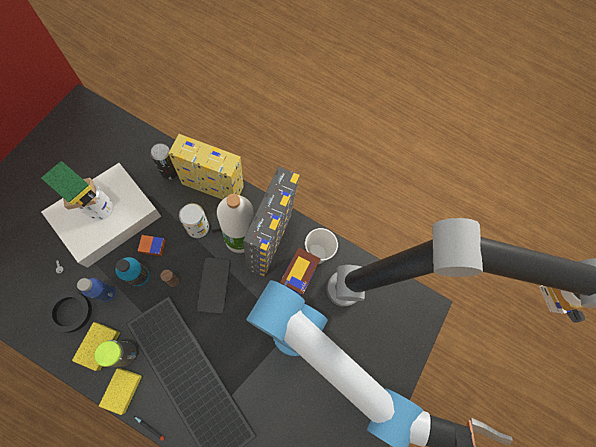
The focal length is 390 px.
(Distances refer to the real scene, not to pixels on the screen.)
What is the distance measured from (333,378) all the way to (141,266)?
571mm

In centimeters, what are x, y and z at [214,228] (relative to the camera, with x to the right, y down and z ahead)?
(-24.4, 1.4, 114.3)

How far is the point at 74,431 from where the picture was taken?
1.64 metres

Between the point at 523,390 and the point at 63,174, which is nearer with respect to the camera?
the point at 63,174

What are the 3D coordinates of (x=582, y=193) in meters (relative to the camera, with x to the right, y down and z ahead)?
(1.626, -0.172, 2.237)

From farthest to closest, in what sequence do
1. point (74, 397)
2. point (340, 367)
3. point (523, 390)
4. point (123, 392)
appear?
point (523, 390) → point (74, 397) → point (123, 392) → point (340, 367)

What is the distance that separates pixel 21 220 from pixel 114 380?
1.780ft

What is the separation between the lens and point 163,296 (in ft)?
3.60

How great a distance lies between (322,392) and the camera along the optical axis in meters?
1.06

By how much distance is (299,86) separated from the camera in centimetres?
229.0

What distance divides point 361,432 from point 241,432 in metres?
0.32

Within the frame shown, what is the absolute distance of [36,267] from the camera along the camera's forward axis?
3.574 feet

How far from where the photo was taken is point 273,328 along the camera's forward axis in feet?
2.70

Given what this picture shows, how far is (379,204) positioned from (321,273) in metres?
1.04

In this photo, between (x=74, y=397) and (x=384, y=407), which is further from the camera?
(x=74, y=397)

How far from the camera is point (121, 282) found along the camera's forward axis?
3.600ft

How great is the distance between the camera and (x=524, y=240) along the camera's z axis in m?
2.11
